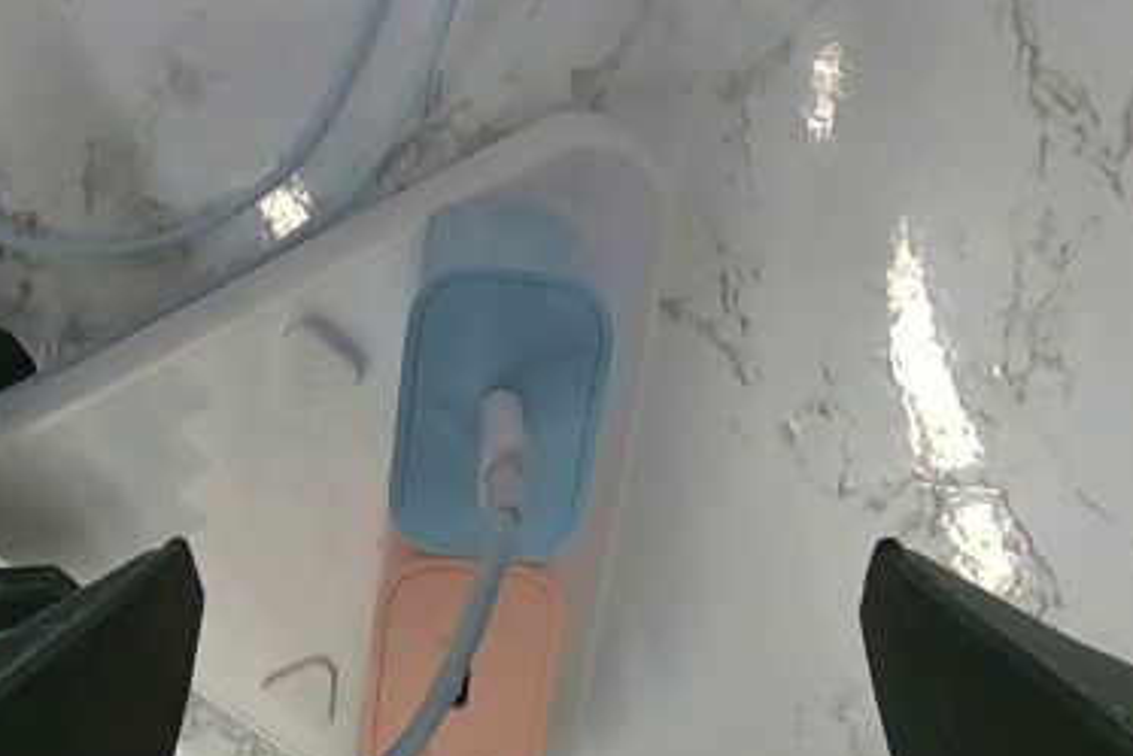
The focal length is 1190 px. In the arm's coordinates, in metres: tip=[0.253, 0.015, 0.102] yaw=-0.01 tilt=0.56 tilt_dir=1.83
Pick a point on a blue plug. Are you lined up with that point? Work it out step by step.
Blue plug: at (508, 317)
Where the gripper would land: (547, 521)
Error right in the image ≈ -0.004 m
Error up in the image ≈ 0.029 m
Image right, in the arm's axes = (cos(yaw), sin(yaw)) = (cos(-0.01), sin(-0.01)) = (1.000, -0.010)
Image up, in the arm's axes = (-sin(yaw), cos(yaw)) = (0.010, 1.000)
Move = error right × image right + error up × image up = -0.004 × (1.000, -0.010) + 0.029 × (0.010, 1.000) = (-0.004, 0.029) m
Goal = tip + move = (0.253, 0.015) + (-0.004, 0.029) = (0.249, 0.044) m
Distance to move = √((-0.004)² + 0.029²) = 0.029 m
Lined up (within 0.02 m)? 0.029 ≥ 0.02, so no
